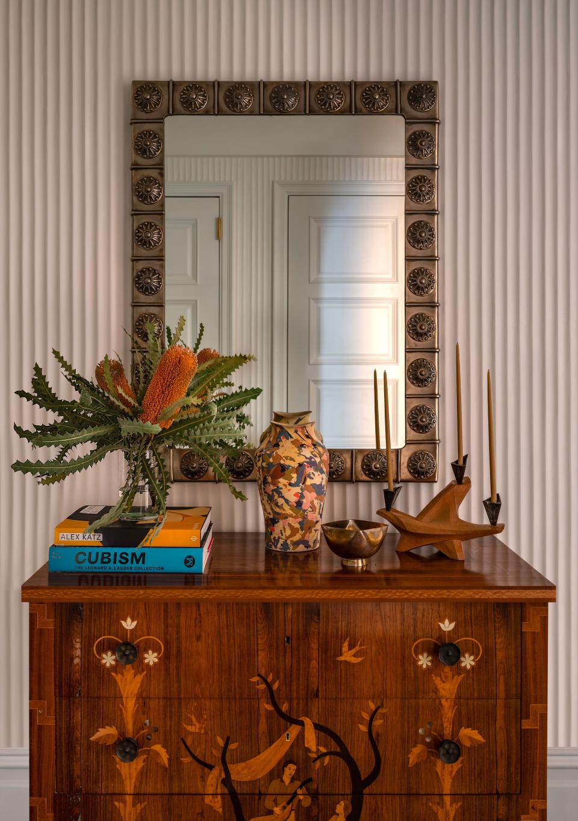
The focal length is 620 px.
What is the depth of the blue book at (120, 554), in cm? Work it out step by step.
Edge pixels: (47, 566), (211, 551)
True size ≈ 33.5 cm
Apparent size = √((211 - 47)² + (566 - 551)²) = 165 px
Distance = focal length × true size / apparent size = 620 × 33.5 / 165 = 125.9 cm
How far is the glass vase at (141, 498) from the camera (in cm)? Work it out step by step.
Edge pixels: (141, 479), (141, 522)
True size ≈ 9.4 cm
Apparent size = 522 - 479 = 43 px
Distance = focal length × true size / apparent size = 620 × 9.4 / 43 = 135.5 cm
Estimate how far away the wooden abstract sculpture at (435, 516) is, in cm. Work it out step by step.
Edge pixels: (377, 514), (469, 478)
True size ≈ 22.7 cm
Apparent size = √((469 - 377)² + (514 - 478)²) = 99 px
Distance = focal length × true size / apparent size = 620 × 22.7 / 99 = 142.2 cm
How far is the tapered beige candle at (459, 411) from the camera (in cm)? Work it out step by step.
Edge pixels: (458, 343), (460, 465)
True size ≈ 28.0 cm
Apparent size = √((460 - 458)² + (465 - 343)²) = 122 px
Distance = focal length × true size / apparent size = 620 × 28.0 / 122 = 142.3 cm
